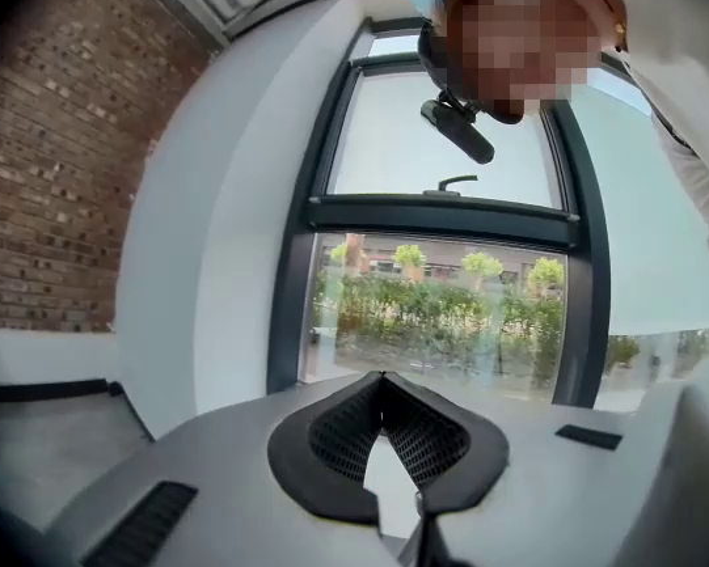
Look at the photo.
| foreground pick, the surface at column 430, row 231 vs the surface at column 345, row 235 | The surface at column 430, row 231 |
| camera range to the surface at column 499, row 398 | 18.9 in |
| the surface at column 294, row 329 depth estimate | 26.3 in |
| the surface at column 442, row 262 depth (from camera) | 22.8 in |
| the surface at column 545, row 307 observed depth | 17.5 in |
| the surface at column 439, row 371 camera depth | 22.2 in |
